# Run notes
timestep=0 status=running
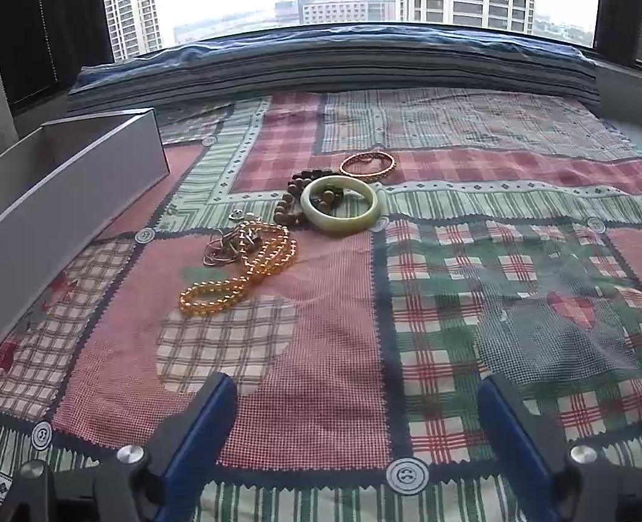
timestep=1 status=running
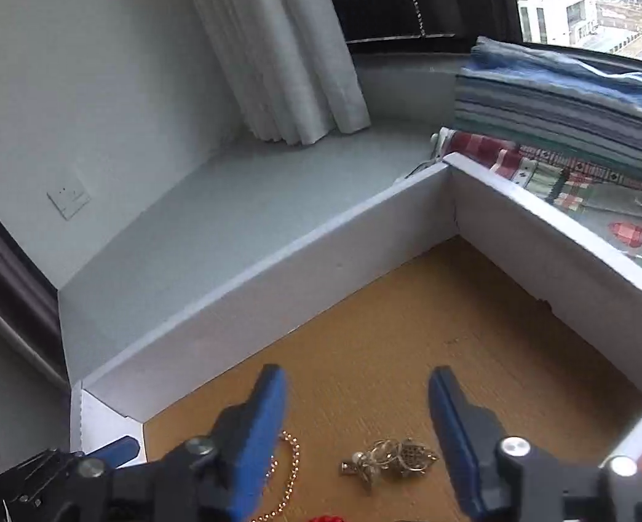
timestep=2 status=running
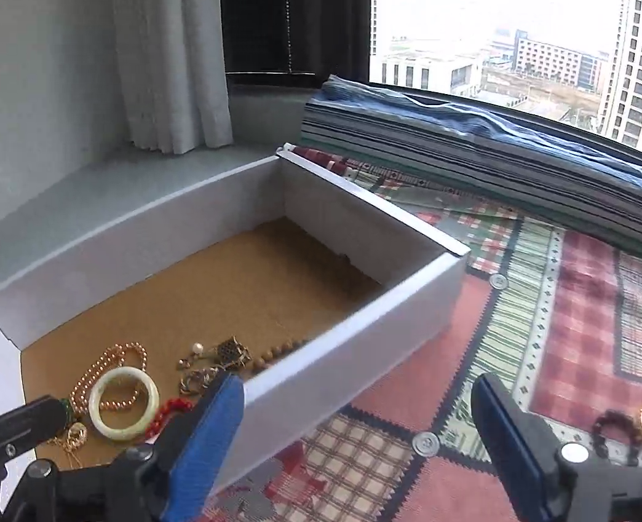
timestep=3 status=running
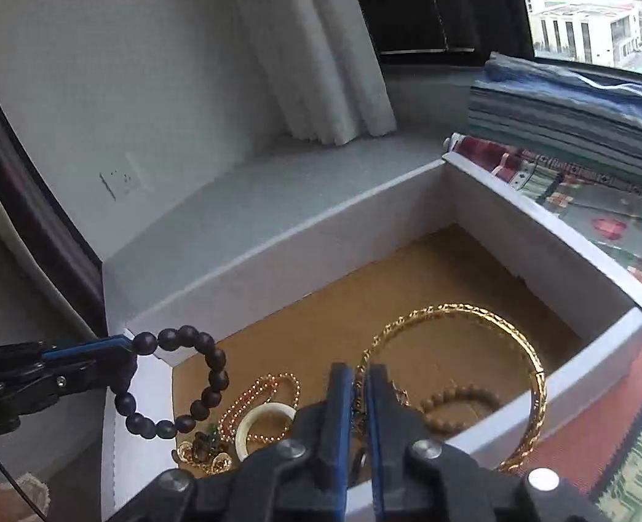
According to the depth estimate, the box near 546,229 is 0.30m from the camera.
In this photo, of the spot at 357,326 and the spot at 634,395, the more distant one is the spot at 357,326.
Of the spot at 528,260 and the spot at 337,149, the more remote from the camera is the spot at 337,149.
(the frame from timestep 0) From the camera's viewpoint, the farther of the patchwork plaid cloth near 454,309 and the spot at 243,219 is the spot at 243,219.
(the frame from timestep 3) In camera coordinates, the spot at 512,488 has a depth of 0.06m.
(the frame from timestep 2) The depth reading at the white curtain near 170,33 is 0.69m.
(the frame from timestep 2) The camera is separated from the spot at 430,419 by 0.31m.
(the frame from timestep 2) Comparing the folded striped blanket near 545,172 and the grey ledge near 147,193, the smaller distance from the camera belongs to the folded striped blanket.
